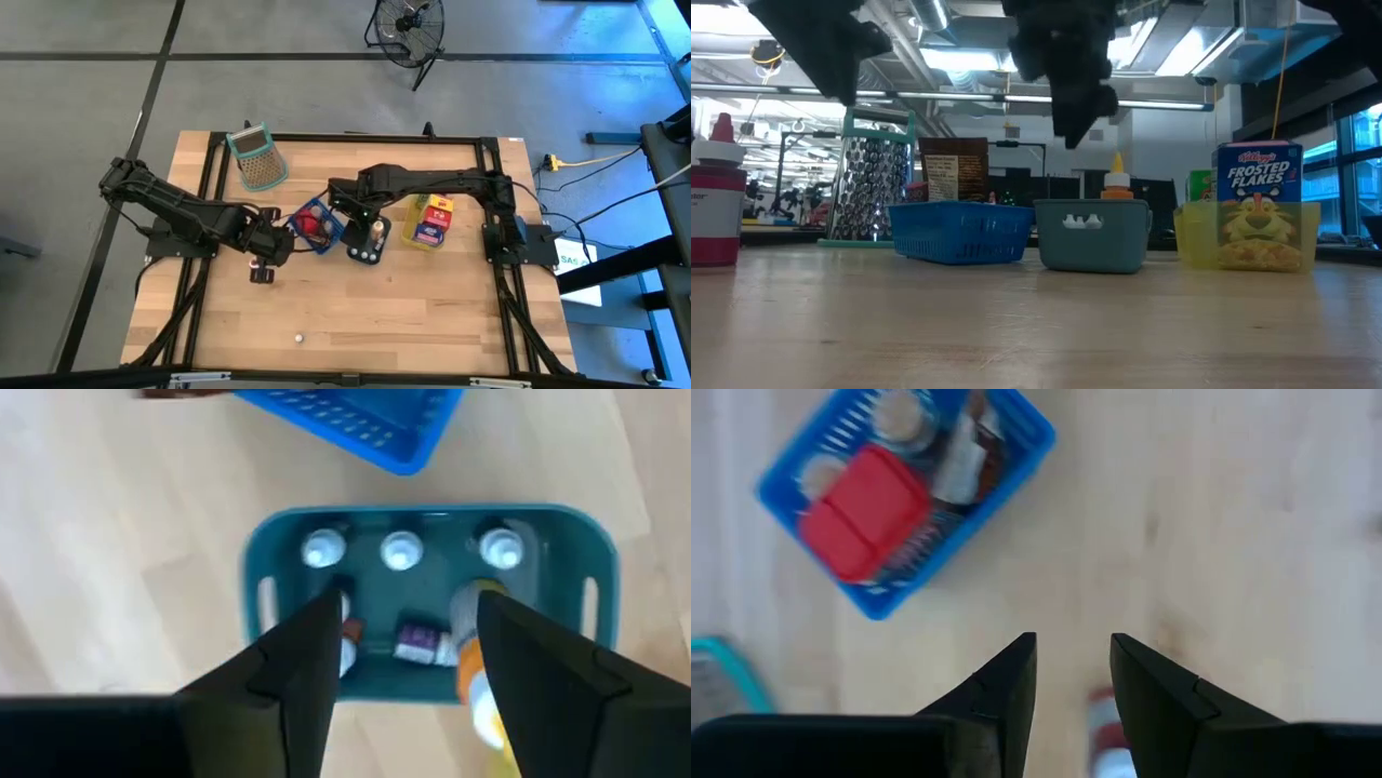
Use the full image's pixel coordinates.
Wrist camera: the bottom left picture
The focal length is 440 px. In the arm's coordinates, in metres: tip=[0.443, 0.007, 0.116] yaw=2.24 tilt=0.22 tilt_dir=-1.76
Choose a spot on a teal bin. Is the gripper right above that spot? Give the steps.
Teal bin: pixel (258, 569)
Spot straight below the gripper: (428, 525)
Error right in the picture ~ -0.074 m
Error up in the picture ~ -0.015 m
Picture right, in the arm's axes = (cos(yaw), sin(yaw)) = (cos(2.24), sin(2.24)) = (-0.620, 0.784)
Picture up, in the arm's axes = (-sin(yaw), cos(yaw)) = (-0.784, -0.620)
Move = error right * picture right + error up * picture up = -0.074 * (-0.620, 0.784) + (-0.015) * (-0.784, -0.620) = (0.058, -0.049) m
New position = tip + move = (0.443, 0.007) + (0.058, -0.049) = (0.501, -0.042) m
Length of the move = sqrt(0.058**2 + (-0.049)**2) = 0.076 m
Lined up (within 0.02 m)? 0.076 >= 0.02, so no
